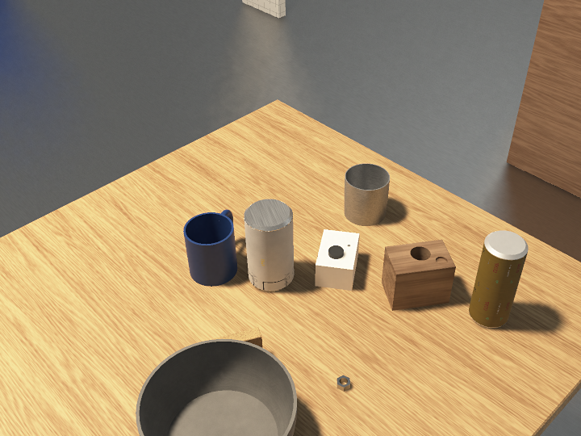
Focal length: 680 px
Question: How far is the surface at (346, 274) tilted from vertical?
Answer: 0°

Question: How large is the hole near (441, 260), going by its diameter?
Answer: 0.6 inches

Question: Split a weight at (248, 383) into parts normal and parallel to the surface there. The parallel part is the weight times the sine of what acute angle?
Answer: 61°

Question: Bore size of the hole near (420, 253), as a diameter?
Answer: 1.1 inches

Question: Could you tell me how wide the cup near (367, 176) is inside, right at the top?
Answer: 2.6 inches

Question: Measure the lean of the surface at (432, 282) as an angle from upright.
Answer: 0°

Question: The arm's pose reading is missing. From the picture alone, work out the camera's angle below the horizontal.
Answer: 40°

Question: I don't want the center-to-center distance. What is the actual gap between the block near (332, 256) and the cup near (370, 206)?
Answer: 2.5 inches

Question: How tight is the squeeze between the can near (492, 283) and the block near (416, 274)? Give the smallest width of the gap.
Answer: 1.1 inches

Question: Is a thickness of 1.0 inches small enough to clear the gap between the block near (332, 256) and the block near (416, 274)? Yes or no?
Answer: yes

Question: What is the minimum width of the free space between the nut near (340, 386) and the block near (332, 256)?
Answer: 6.0 inches

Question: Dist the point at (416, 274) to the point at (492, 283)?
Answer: 3.8 inches

